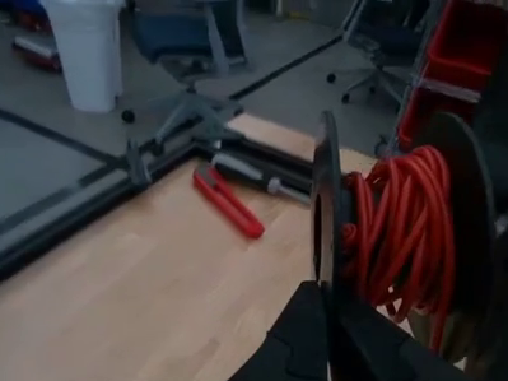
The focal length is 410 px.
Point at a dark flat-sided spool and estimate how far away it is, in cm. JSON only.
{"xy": [447, 134], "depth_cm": 11.8}
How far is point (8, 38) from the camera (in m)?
2.953
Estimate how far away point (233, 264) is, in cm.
45.6
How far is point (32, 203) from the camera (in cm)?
166.6
